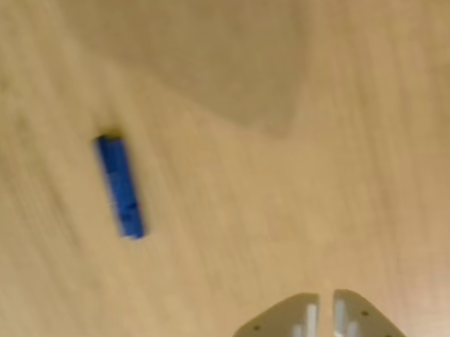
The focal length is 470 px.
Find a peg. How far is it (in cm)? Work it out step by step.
Pixel: (120, 185)
Endpoints: (109, 189), (134, 183)
Apparent size = sqrt((134 - 109)^2 + (189 - 183)^2) = 26 px
Actual size: about 1.2 cm
Distance = focal length * actual size / apparent size = 470 * 1.2 / 26 = 21.7 cm
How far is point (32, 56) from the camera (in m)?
0.189
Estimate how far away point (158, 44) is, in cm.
17.0
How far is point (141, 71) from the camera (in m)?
0.178
